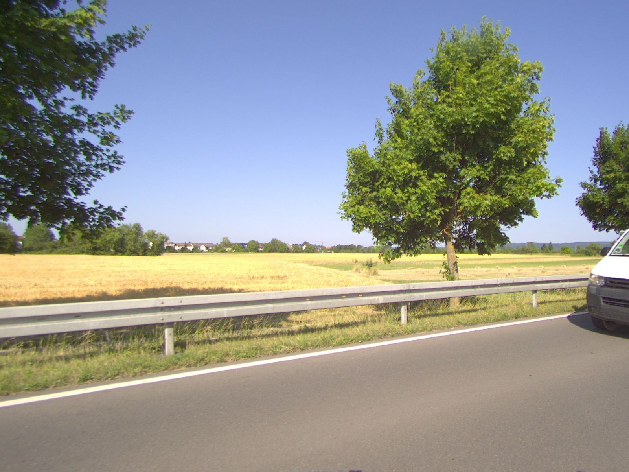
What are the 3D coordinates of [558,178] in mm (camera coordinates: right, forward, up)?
(5629, 8811, 1277)

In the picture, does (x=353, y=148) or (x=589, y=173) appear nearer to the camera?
(x=353, y=148)

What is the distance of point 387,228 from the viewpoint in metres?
10.8

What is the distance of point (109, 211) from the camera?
889 cm

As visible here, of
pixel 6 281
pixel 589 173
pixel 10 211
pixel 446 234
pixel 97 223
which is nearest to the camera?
pixel 10 211

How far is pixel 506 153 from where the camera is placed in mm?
9872

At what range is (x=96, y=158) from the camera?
899 cm

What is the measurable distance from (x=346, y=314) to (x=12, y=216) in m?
11.0

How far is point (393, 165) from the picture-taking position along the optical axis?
10.1 metres

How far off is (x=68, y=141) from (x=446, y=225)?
9955mm

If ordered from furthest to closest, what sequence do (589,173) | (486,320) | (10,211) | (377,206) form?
(589,173) → (377,206) → (10,211) → (486,320)

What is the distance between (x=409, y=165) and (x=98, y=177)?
24.3 feet

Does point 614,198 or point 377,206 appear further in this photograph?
point 614,198

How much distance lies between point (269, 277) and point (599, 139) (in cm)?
1986

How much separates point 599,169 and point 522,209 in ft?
36.5

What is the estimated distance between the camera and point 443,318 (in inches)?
274

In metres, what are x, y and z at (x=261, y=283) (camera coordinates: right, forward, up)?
(-2.81, 20.89, -2.45)

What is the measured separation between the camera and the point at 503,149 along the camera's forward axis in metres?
9.80

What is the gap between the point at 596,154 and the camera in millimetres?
20928

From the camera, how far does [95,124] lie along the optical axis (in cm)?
735

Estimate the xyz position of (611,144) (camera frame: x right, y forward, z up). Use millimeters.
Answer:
(15559, 19961, 4610)

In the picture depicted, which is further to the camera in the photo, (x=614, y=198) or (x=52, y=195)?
(x=614, y=198)

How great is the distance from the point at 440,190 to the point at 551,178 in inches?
106
